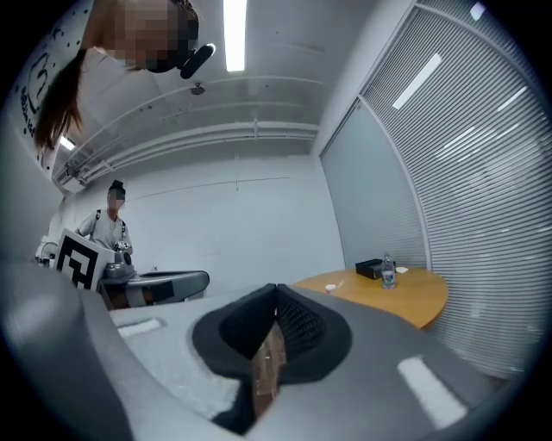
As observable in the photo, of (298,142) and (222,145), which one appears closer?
(222,145)

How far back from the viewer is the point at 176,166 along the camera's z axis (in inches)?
76.34

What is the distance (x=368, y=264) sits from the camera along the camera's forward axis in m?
0.869

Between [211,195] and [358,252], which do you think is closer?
[358,252]

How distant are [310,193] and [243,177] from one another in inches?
44.55

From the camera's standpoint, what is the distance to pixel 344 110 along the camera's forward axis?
116.5 cm

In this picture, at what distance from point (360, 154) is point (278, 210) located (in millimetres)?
1298

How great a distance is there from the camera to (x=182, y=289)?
116mm

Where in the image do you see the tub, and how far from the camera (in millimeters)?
(331, 288), 607 millimeters

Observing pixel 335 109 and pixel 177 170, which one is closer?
pixel 335 109

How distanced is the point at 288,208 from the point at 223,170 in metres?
1.252

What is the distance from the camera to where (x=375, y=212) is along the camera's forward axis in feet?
3.552

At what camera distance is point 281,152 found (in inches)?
88.06

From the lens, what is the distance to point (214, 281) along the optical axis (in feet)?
5.370

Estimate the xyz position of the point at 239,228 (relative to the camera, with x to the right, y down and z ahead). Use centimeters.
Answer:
(-54.2, 11.7, 183.5)

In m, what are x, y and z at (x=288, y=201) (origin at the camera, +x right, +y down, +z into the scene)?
(0.183, -0.305, 2.001)

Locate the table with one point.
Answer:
[404, 301]

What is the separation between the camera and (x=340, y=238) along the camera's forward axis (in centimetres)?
170.4

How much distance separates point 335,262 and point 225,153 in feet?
8.484
